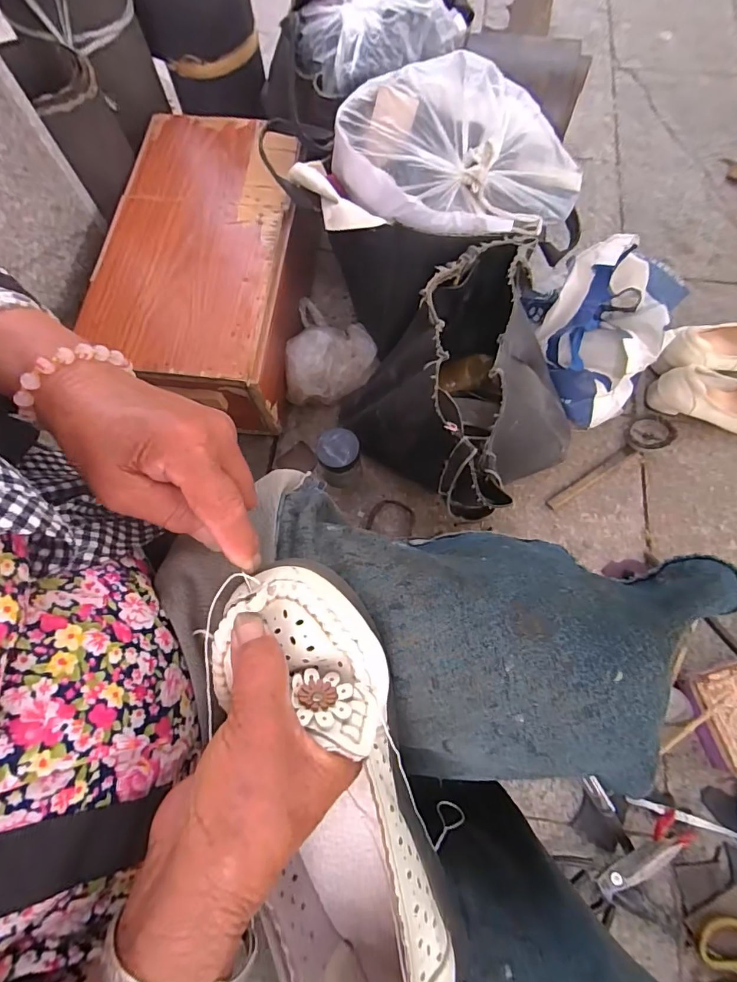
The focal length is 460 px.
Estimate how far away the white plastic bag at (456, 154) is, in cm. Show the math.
Opposite edges: (330, 167), (578, 167)
True size across the view ≈ 31.1 cm
Apparent size = 578 − 330 = 248 px
Depth = focal length × true size ÷ apparent size = 460 × 31.1 ÷ 248 = 57.7 cm
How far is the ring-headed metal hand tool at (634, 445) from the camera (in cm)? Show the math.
Opposite edges: (545, 502), (675, 427)
True size across the view ≈ 23.6 cm
Apparent size = √((675 − 545)² + (502 − 427)²) = 150 px
Depth = focal length × true size ÷ apparent size = 460 × 23.6 ÷ 150 = 72.4 cm
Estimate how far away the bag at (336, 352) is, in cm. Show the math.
Opposite edges: (306, 297), (306, 405)
True size across the view ≈ 17.4 cm
Apparent size = 405 − 297 = 108 px
Depth = focal length × true size ÷ apparent size = 460 × 17.4 ÷ 108 = 74.1 cm
